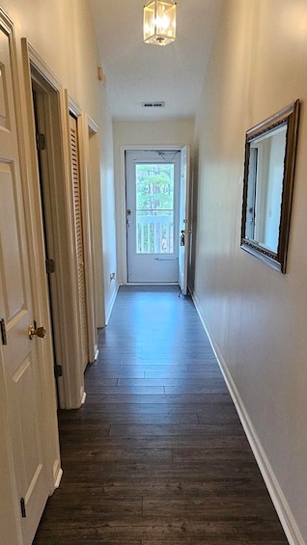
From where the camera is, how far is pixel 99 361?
13.4 feet

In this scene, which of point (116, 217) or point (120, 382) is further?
point (116, 217)

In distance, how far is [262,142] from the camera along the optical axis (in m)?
2.72

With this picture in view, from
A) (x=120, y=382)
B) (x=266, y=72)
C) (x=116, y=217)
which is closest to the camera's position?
(x=266, y=72)

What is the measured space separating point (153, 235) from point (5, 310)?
5.91 metres

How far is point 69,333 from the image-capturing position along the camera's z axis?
3125mm

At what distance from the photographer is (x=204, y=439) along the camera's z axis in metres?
2.71

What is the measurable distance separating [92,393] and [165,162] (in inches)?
183

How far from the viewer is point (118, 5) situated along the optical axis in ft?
14.2

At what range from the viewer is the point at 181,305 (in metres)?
6.11

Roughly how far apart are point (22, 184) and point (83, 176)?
6.20 ft

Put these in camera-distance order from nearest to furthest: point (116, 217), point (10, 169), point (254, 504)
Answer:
point (10, 169), point (254, 504), point (116, 217)

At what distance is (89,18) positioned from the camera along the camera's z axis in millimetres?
4237

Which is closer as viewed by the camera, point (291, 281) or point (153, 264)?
point (291, 281)

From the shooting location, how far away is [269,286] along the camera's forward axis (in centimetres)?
242

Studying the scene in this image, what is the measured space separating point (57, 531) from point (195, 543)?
0.63 meters

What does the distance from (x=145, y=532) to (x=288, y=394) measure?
0.90 m

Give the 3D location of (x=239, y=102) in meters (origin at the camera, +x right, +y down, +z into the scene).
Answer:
(0.60, -1.14, 3.45)

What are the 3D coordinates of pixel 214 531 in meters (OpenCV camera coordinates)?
(0.28, 1.17, 1.91)

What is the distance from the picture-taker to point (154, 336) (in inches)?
189

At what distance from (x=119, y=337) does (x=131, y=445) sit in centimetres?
217

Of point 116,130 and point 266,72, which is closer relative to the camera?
point 266,72

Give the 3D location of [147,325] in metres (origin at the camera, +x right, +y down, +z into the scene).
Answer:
(-0.07, 0.64, 5.18)
